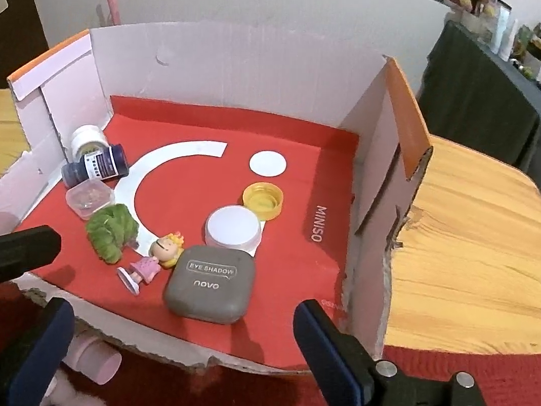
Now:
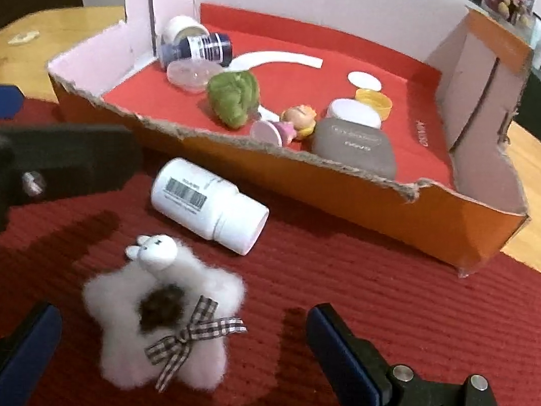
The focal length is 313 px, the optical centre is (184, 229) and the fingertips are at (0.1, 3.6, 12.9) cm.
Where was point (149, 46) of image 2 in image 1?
[60, 159]
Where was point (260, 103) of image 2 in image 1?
[141, 227]
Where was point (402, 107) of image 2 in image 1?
[305, 191]
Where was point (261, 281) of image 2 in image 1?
[118, 402]
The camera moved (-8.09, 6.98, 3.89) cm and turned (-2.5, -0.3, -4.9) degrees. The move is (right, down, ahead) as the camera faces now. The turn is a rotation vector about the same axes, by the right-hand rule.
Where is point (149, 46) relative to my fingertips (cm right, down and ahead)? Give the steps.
In image 1: (60, 159)
Lens distortion: too large to triangulate
Estimated depth ≈ 24.0 cm
Right of the camera ≈ -3.1 cm
Down from the camera ≈ -16.0 cm
From the fingertips = (right, down, depth) - fingertips = (-3.1, -16.0, 24.0) - (0.1, 3.6, 12.9) = (-3.2, -19.6, 11.1) cm
If I closed now, would that point be between the fingertips? no
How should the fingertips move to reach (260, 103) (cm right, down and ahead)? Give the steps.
In image 1: (141, 227)
Lens distortion: significant, but it mostly cancels in the depth
With the camera's turn undone = (141, 227) rotated by (2.5, 0.3, 4.9) degrees = (144, 210)
Parallax in x = 144 - 260 = -116 px
Pixels from centre = 144 - 184 = -40 px
Depth = (focal length · move right - pixels from centre · move ahead) / parallax = (313 · (-8.09) - (-40) · 3.89) / (-116) = (-2532.17 - (-155.6)) / (-116) = -2376.57 / (-116) = 20.5 cm
Right of the camera ≈ 5.4 cm
Down from the camera ≈ -8.9 cm
From the fingertips = (right, down, depth) - fingertips = (5.4, -8.9, 20.5) - (0.1, 3.6, 12.9) = (5.3, -12.5, 7.6) cm
If I closed now, would that point be between the fingertips? no
